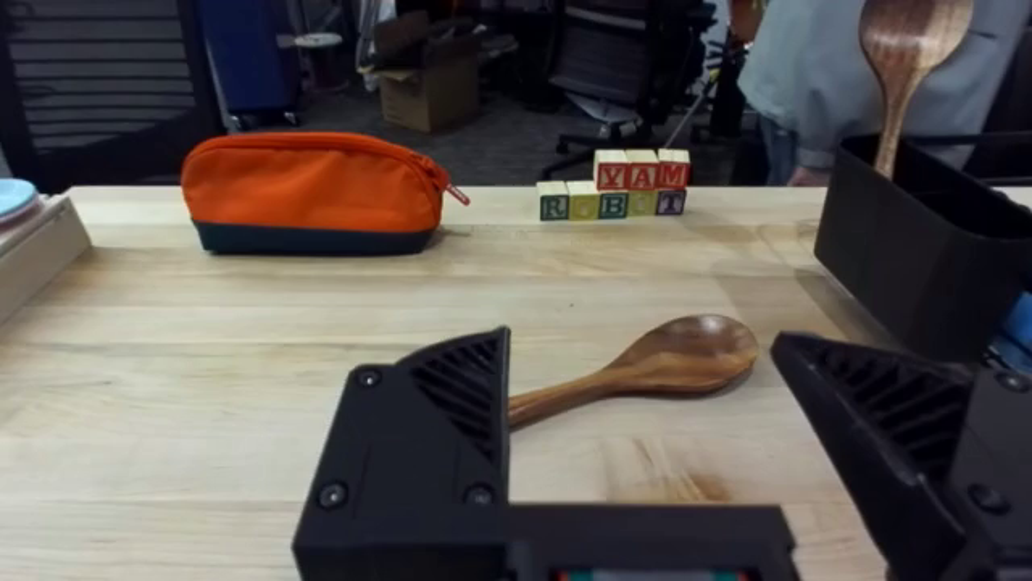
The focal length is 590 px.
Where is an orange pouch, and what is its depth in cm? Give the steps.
Pixel: (292, 192)
Edge pixels: (324, 133), (324, 254)
Apparent size = 254 - 133 = 121 px
Real size ≈ 10.7 cm
Depth = focal length × real size / apparent size = 590 × 10.7 / 121 = 52.2 cm
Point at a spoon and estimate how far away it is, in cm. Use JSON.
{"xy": [697, 352], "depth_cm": 42.8}
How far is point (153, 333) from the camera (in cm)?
45.7
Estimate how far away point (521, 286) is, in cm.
50.7
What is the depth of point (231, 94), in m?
3.023
